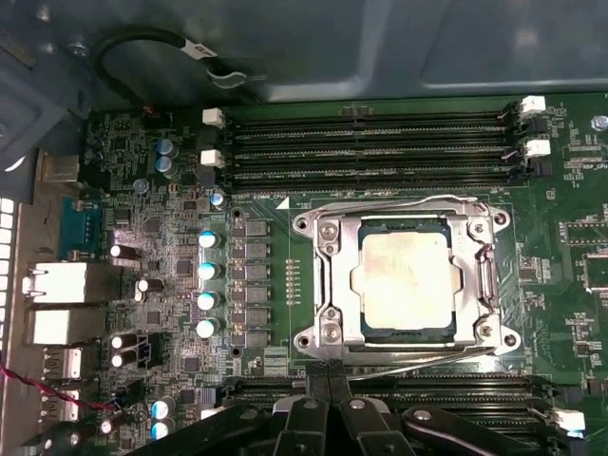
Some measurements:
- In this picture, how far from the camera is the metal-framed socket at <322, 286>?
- 17.4 cm
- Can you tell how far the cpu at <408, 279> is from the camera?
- 16.9 cm
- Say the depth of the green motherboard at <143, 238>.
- 18.7 cm
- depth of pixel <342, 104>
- 18.9 cm
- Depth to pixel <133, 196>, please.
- 19.0 cm
